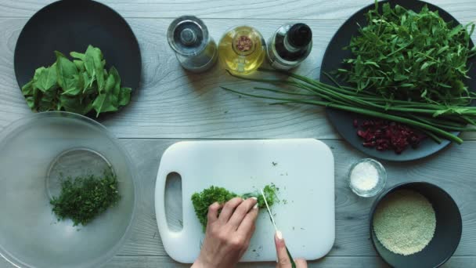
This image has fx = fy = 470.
distance from the olive oil bottle seen at (242, 49) to the small glass bowl seen at (379, 181) ... 12 inches.
the parsley bunch seen at (226, 196) depth ... 29 inches.
distance from camera to the olive oil bottle seen at (242, 49) ... 27 inches.
the pepper grinder seen at (192, 44) depth estimate ... 26 inches.
distance between the pepper grinder seen at (192, 44) and the parsley bunch seen at (226, 196) ... 9 inches.
point-to-point distance the spot at pixel (167, 157)–the spot at pixel (227, 200) ... 5 inches.
